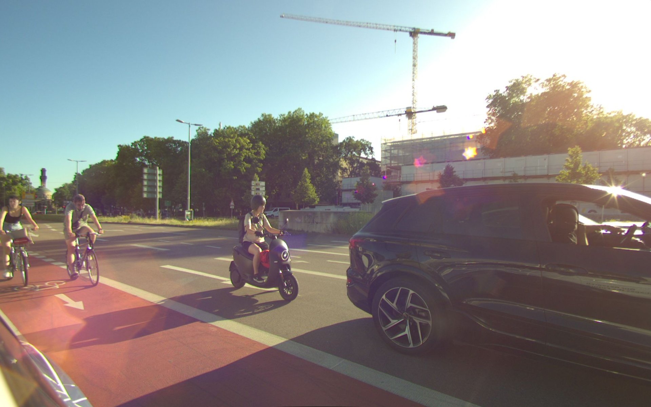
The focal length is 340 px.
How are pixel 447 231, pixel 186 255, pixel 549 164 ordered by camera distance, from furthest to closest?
1. pixel 549 164
2. pixel 186 255
3. pixel 447 231

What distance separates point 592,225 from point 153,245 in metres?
14.3

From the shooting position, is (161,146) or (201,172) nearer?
(201,172)

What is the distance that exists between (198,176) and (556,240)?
6184cm

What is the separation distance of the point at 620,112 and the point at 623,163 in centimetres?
2397

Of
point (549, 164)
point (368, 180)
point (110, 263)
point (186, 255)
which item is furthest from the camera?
point (549, 164)

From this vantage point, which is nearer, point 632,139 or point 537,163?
point 537,163

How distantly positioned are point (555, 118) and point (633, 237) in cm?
5397

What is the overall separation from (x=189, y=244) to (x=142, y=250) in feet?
6.27

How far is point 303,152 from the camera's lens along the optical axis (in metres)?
79.5

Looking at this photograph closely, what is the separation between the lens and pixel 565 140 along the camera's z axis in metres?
52.4

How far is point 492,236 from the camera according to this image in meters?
2.80

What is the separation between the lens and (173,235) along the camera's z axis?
18.9 meters

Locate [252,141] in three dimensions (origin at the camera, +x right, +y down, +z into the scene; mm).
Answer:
(-14333, -12477, 71781)

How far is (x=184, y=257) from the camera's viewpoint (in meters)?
10.4

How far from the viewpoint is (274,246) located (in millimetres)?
5353

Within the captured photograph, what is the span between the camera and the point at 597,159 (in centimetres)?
3899

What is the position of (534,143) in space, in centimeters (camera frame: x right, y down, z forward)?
(3130, -830, 4936)

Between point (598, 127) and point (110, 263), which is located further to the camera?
point (598, 127)

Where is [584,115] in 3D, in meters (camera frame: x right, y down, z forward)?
(36.76, -11.77, 47.13)

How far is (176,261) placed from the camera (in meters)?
9.78

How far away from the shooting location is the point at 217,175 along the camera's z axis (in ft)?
212

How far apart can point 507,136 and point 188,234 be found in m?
51.2
